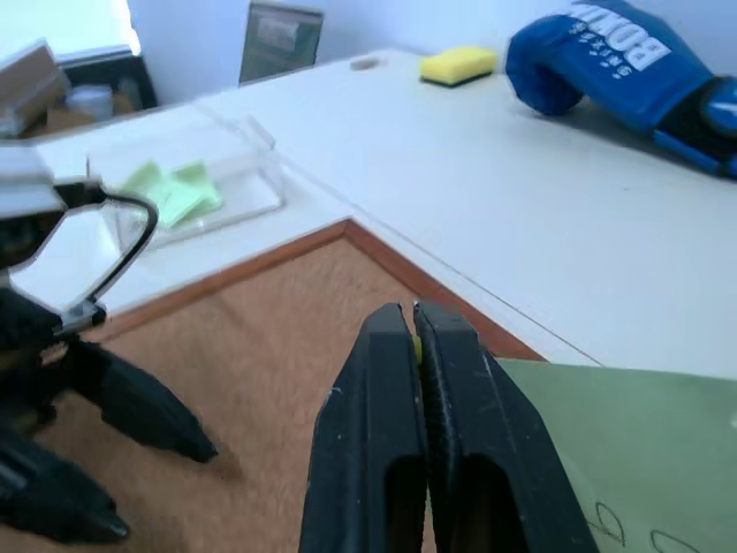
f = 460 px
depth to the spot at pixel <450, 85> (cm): 64.2
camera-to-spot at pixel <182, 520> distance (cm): 18.2
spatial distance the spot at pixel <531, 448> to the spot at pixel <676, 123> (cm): 44.1
